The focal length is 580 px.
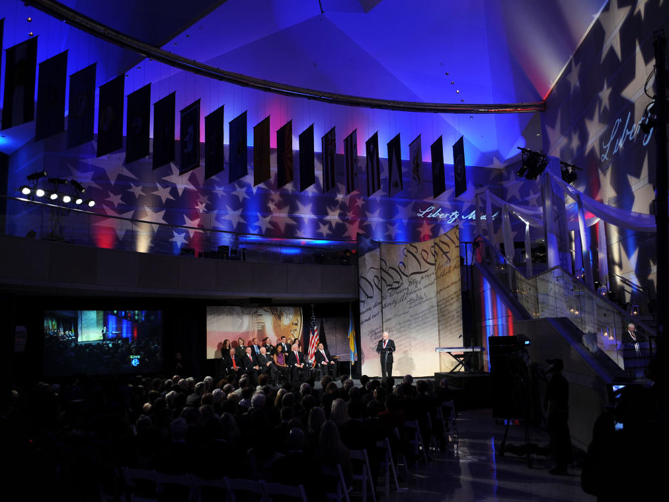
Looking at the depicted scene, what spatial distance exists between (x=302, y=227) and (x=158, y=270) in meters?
9.06

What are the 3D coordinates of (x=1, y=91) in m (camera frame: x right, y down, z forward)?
(-11.74, -5.62, 20.43)

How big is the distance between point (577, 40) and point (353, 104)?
7927 millimetres

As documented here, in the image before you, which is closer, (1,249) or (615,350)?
(615,350)

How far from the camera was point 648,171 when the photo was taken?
13.9 m

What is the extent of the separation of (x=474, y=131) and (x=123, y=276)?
16.9 m

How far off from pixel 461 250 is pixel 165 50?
11.8 m

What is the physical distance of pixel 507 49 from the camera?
67.4 feet

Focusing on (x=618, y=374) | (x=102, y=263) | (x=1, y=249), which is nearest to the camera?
(x=618, y=374)

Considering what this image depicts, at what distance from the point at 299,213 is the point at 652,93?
13264 millimetres

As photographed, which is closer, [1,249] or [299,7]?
[1,249]

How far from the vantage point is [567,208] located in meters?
14.6

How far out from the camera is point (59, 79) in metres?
13.6

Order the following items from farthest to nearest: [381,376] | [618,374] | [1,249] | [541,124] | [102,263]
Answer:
[541,124]
[381,376]
[102,263]
[1,249]
[618,374]

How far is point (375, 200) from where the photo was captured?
80.8ft

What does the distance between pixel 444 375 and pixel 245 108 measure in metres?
12.9

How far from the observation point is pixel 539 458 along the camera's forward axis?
28.6 feet

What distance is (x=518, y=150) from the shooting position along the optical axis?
25.2 metres

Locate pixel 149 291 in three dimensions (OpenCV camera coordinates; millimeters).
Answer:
(-4706, 1027, 14788)

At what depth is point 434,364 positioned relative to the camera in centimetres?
1810

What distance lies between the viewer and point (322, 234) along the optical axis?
2359cm

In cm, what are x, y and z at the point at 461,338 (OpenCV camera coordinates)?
(387, 267, 1787)
